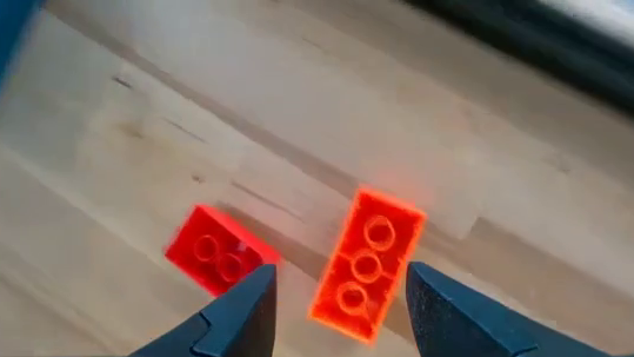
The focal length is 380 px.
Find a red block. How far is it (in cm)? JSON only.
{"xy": [214, 251], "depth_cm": 18.5}
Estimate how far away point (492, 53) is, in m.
0.18
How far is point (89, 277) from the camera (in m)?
0.22
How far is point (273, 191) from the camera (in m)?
0.20
